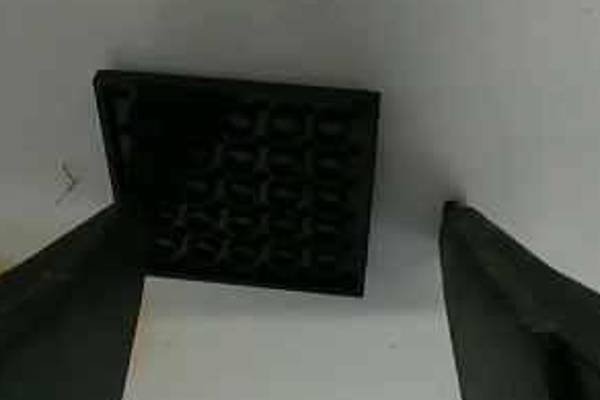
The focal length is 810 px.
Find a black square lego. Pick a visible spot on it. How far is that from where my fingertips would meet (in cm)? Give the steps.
Where the fingertips would meet: at (289, 220), depth ≈ 14.9 cm
Black square lego: at (247, 175), depth ≈ 14.3 cm
Forward = object depth - fingertip depth = 14.3 - 14.9 = -0.6 cm
Right of the fingertips ≈ -0.7 cm
Down from the fingertips ≈ -0.9 cm
Distance = sqrt(forward^2 + right^2 + down^2) = sqrt((-0.6)^2 + (-0.7)^2 + (-0.9)^2) = 1.3 cm
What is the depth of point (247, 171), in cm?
14.2
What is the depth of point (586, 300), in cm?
9.5
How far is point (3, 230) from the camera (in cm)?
16.3
